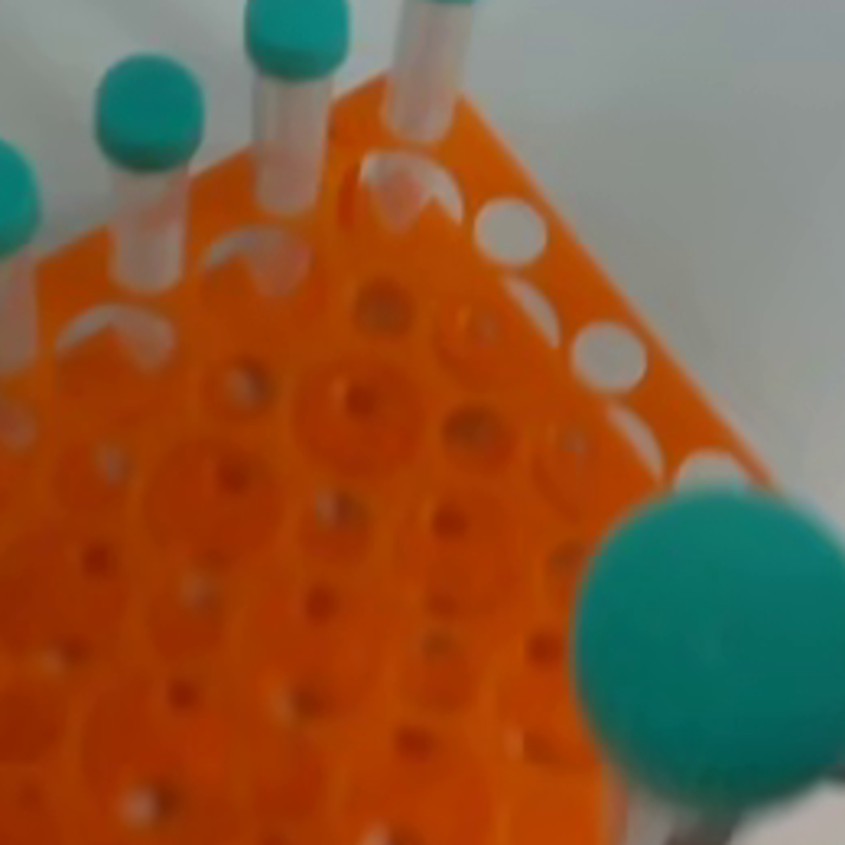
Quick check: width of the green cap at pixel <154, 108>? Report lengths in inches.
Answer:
Approx. 0.8 inches
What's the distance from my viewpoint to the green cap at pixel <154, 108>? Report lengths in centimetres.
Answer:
Approx. 36.7 centimetres
